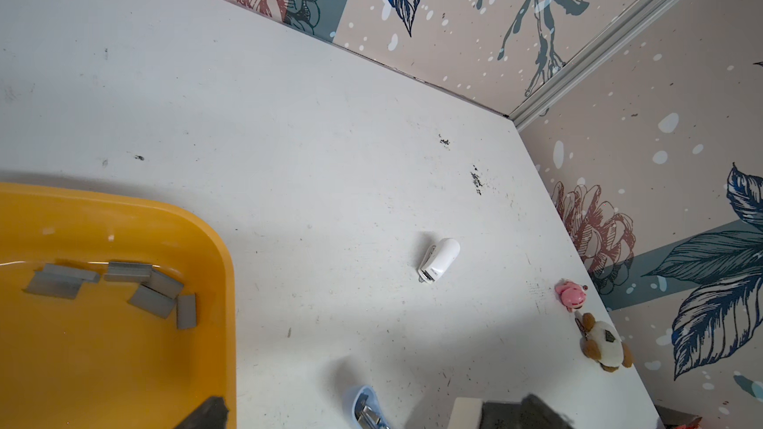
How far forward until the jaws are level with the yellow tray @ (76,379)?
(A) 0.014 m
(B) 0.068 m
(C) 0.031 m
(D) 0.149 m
(B) 0.068 m
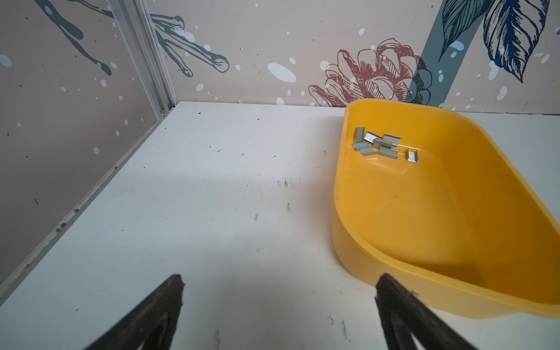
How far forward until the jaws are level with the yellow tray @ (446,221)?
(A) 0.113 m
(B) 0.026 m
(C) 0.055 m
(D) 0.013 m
(A) 0.113 m
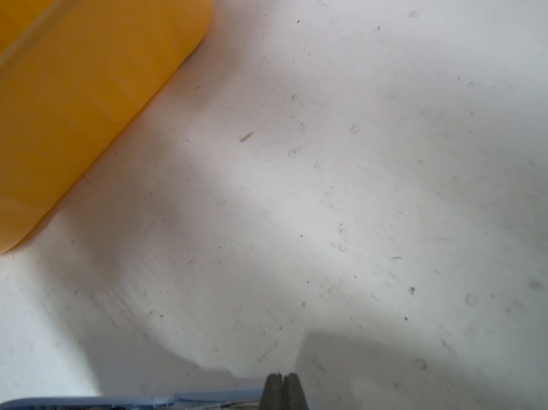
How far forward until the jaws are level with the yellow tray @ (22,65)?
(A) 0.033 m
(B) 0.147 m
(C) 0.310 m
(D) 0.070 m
(D) 0.070 m
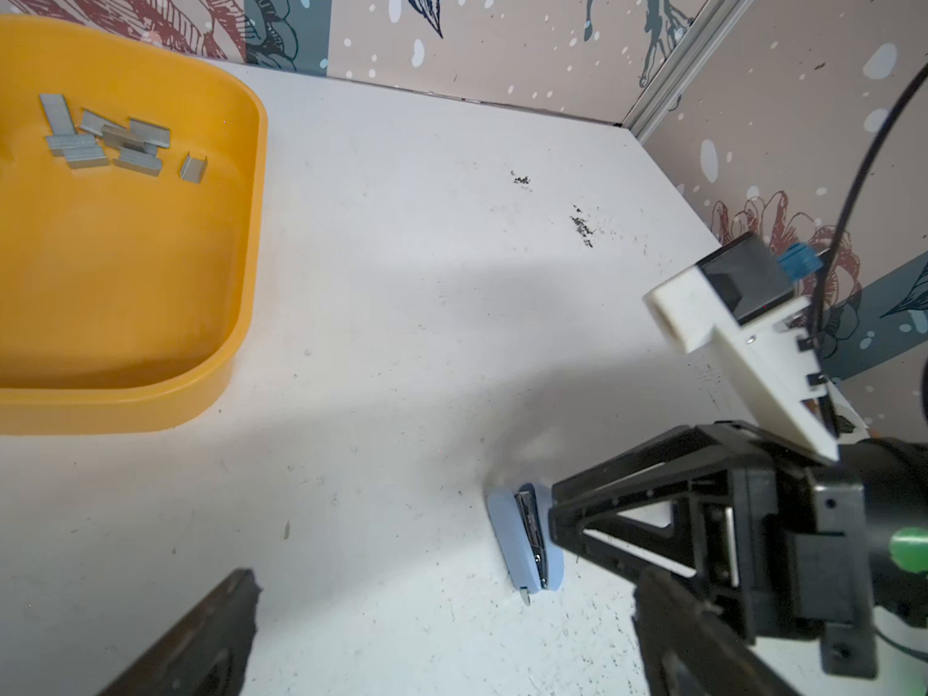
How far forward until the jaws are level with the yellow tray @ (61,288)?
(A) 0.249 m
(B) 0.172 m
(B) 0.172 m
